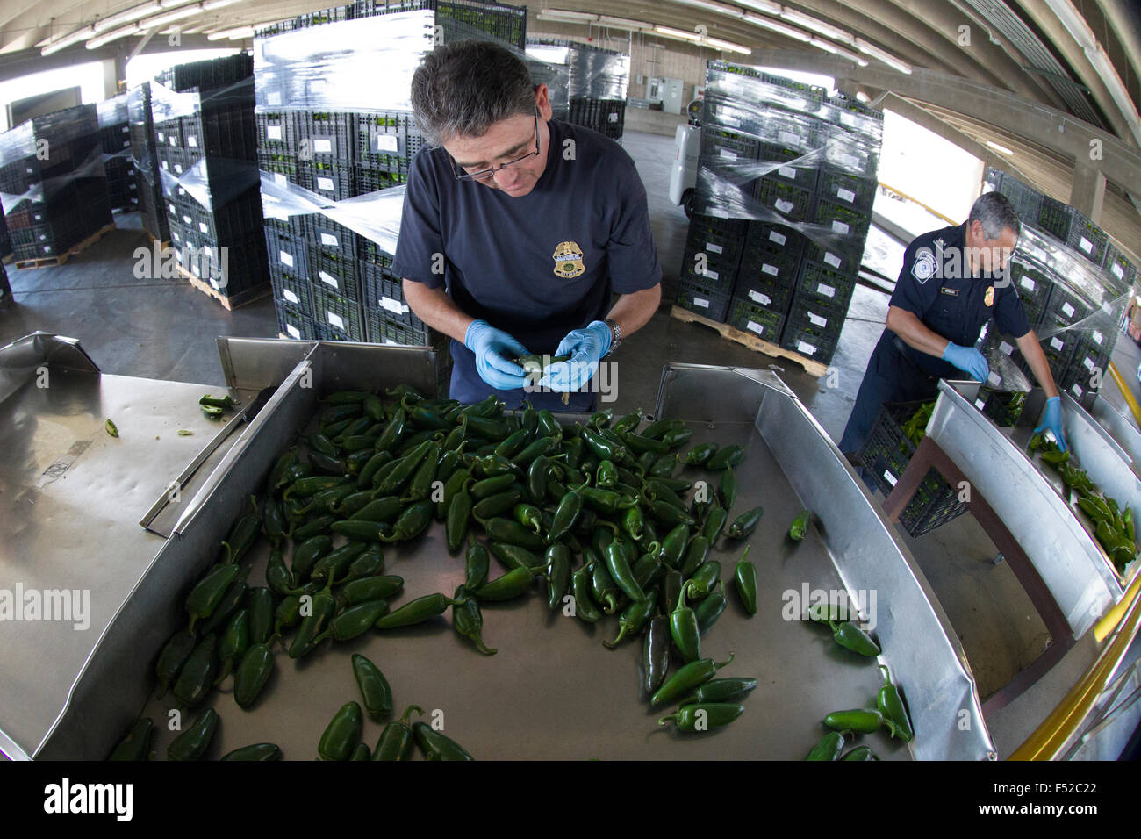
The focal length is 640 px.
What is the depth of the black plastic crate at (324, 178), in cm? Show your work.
Endpoints: (299, 178), (355, 184)
Actual size ≈ 38.0 cm
Size in the image = √((355 − 299)² + (184 − 178)²) = 56 px
Distance from the camera = focal length × actual size ÷ size in the image = 640 × 38.0 ÷ 56 = 434.3 cm
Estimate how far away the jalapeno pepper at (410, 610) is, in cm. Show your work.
Endpoints: (376, 627), (452, 599)
Actual size ≈ 19.4 cm
Size in the image = √((452 − 376)² + (627 − 599)²) = 81 px
Distance from the camera = focal length × actual size ÷ size in the image = 640 × 19.4 ÷ 81 = 153.3 cm
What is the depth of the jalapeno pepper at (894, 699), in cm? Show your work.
Endpoints: (879, 666), (910, 741)
Actual size ≈ 18.1 cm
Size in the image = √((910 − 879)² + (741 − 666)²) = 81 px
Distance from the camera = focal length × actual size ÷ size in the image = 640 × 18.1 ÷ 81 = 143.0 cm
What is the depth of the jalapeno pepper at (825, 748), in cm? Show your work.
Endpoints: (838, 732), (811, 761)
Actual size ≈ 8.3 cm
Size in the image = √((838 − 811)² + (761 − 732)²) = 40 px
Distance from the camera = focal length × actual size ÷ size in the image = 640 × 8.3 ÷ 40 = 132.8 cm
